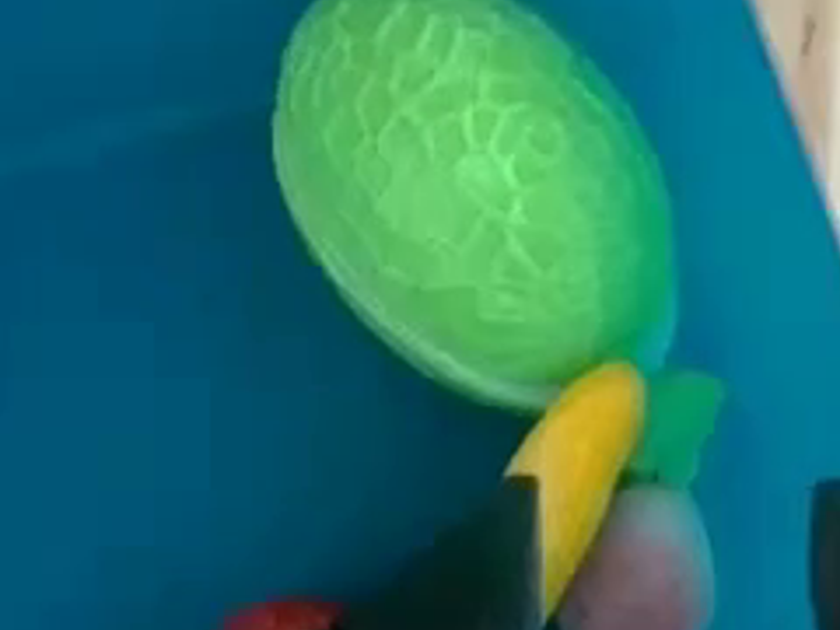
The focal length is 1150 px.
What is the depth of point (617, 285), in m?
0.15
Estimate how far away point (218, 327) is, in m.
0.18
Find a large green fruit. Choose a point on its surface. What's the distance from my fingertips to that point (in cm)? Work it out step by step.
Where the fingertips would meet: pixel (704, 529), depth ≈ 10.9 cm
Large green fruit: pixel (467, 162), depth ≈ 14.7 cm
Ahead = object depth - fingertip depth = 14.7 - 10.9 = 3.8 cm
Right of the fingertips ≈ -2.7 cm
Down from the fingertips ≈ -4.1 cm
Straight-line distance = √(ahead² + right² + down²) = √(3.8² + (-2.7)² + (-4.1)²) = 6.2 cm
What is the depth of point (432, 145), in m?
0.15
